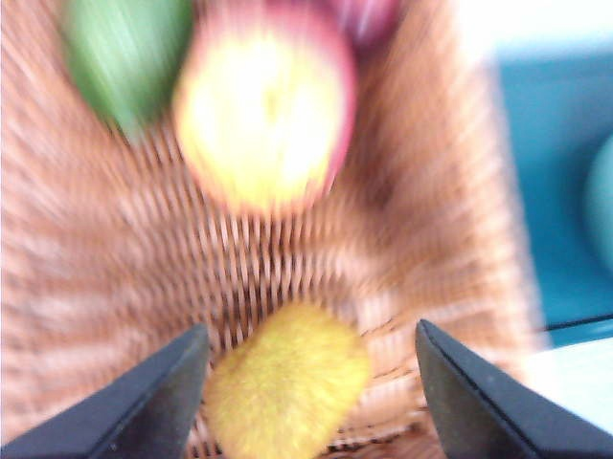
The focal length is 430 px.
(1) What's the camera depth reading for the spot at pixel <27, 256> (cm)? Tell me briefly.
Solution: Its depth is about 16.7 cm.
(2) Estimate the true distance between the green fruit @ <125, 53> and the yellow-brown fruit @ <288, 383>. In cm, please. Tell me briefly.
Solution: About 14.6 cm, straight-line.
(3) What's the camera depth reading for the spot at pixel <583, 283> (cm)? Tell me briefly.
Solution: It's roughly 24.0 cm from the lens.
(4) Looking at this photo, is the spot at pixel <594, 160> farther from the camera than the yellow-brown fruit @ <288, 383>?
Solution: yes
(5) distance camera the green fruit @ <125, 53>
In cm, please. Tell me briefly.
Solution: 17.8 cm or so.
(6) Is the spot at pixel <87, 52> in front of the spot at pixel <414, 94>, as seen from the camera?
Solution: yes
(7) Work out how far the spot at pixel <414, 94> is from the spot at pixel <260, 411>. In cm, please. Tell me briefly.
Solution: About 15.5 cm, straight-line.
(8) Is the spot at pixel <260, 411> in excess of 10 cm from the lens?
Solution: yes
